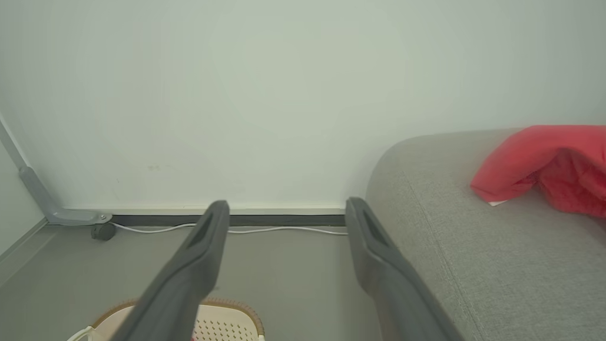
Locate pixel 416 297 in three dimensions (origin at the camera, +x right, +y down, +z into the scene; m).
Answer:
(0.027, 0.030, 0.069)

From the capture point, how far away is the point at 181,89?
2.239 feet

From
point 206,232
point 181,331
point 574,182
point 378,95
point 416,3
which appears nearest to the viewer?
point 181,331

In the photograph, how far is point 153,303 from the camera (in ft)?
0.213

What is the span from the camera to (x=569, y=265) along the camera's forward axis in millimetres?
258

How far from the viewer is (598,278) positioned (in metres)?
0.241

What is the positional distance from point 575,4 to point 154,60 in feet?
2.824

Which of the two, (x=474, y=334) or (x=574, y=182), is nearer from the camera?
(x=474, y=334)

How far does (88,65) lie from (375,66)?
66.5 cm

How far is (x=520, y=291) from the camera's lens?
25.0cm

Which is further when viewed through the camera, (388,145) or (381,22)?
(388,145)

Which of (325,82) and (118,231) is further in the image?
(118,231)

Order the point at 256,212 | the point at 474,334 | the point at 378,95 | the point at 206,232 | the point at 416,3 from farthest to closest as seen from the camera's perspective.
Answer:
1. the point at 256,212
2. the point at 378,95
3. the point at 416,3
4. the point at 474,334
5. the point at 206,232

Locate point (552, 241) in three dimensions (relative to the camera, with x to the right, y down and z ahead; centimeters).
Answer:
(23.5, 6.7, 28.2)

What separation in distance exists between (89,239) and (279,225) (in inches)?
23.78

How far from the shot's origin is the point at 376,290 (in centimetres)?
8.0

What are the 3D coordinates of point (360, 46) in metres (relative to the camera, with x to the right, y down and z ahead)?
(0.116, -0.258, 0.625)

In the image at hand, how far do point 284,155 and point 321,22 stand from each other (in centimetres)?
32.0

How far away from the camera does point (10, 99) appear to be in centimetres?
70.0

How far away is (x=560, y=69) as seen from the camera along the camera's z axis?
632 mm

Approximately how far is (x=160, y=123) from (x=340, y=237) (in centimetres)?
57.8

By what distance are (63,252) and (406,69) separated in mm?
1067

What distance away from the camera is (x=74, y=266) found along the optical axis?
2.505ft
